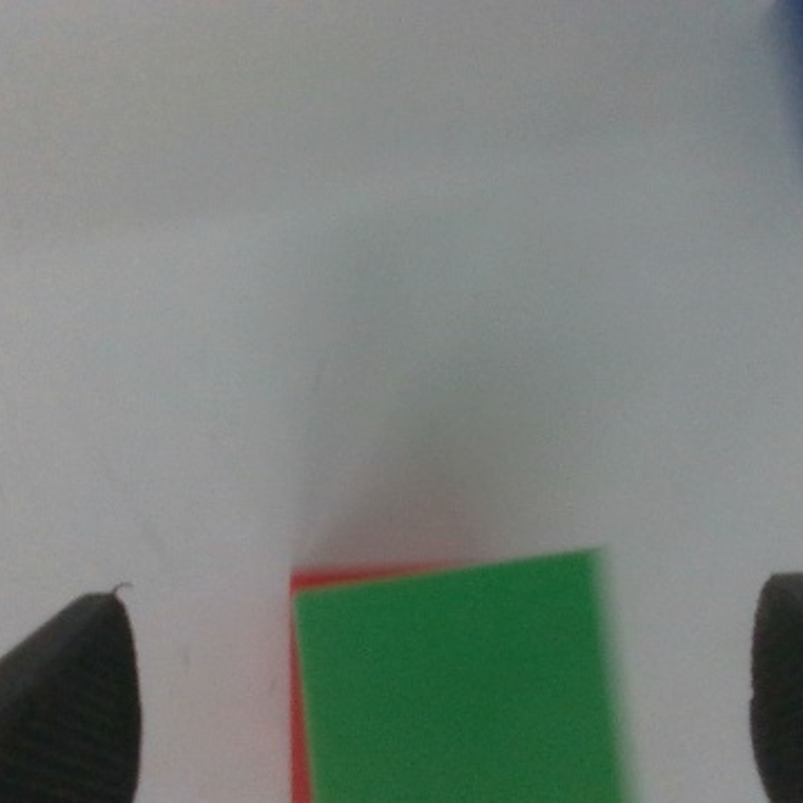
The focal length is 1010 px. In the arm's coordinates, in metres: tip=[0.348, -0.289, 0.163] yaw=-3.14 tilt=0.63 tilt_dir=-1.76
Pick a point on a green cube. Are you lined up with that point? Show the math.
Green cube: at (458, 690)
Going straight down, the gripper lands at: (407, 650)
Offset right in the picture ≈ 0.009 m
Offset up in the picture ≈ -0.006 m
Picture right, in the arm's axes = (cos(yaw), sin(yaw)) = (cos(-3.14), sin(-3.14)) = (-1.000, -0.002)
Picture up, in the arm's axes = (-sin(yaw), cos(yaw)) = (0.002, -1.000)
Move = offset right · picture right + offset up · picture up = 0.009 · (-1.000, -0.002) + (-0.006) · (0.002, -1.000) = (-0.009, 0.006) m
Goal = tip + move = (0.348, -0.289) + (-0.009, 0.006) = (0.339, -0.283) m
Distance to move = √((-0.009)² + 0.006²) = 0.011 m
Lined up (within 0.02 m)? 0.011 < 0.02, so yes
